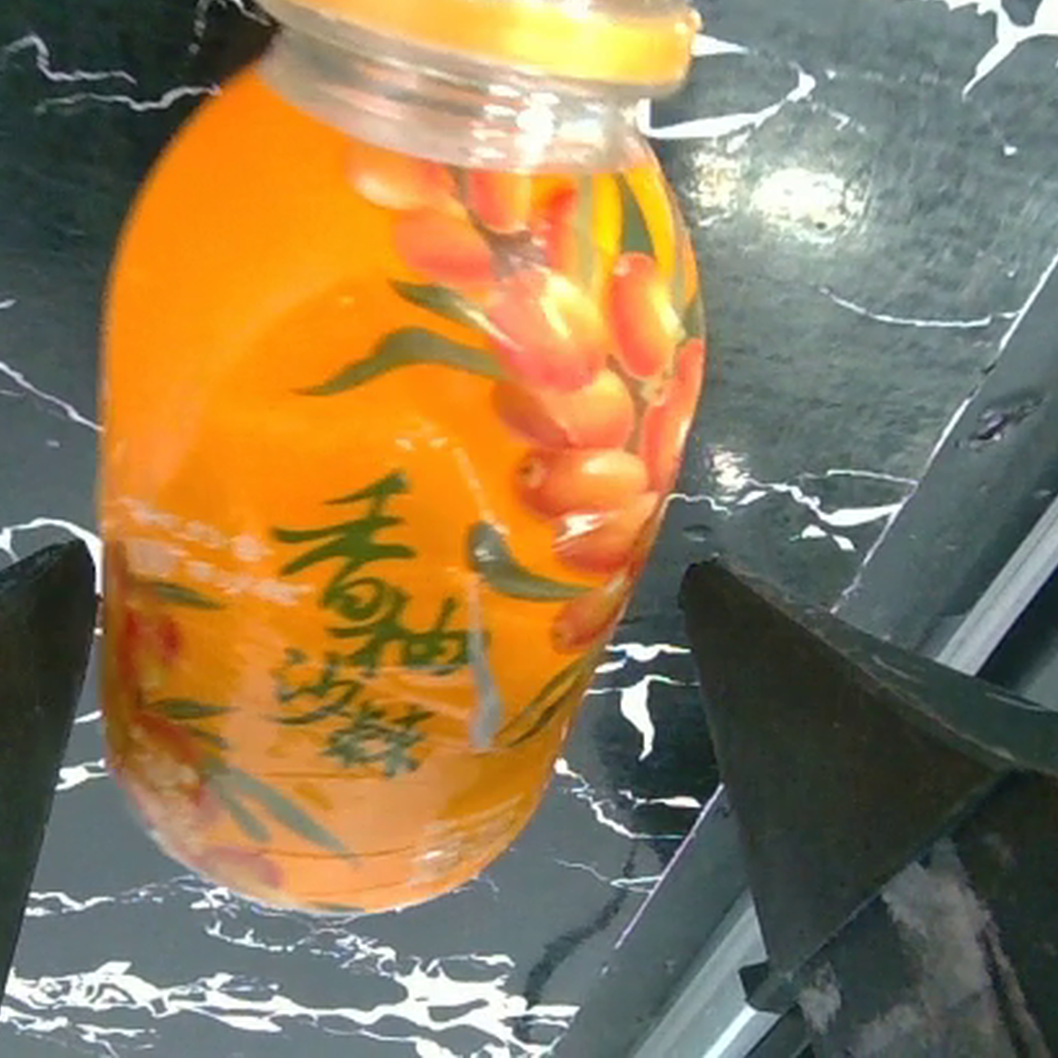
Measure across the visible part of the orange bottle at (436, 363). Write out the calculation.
True size: about 5.5 cm
Edge pixels: (104, 363), (702, 363)
Size in pixels = 702 - 104 = 598 px
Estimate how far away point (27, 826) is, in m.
0.116
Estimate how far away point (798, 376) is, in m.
0.153
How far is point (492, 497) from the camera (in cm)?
8.2
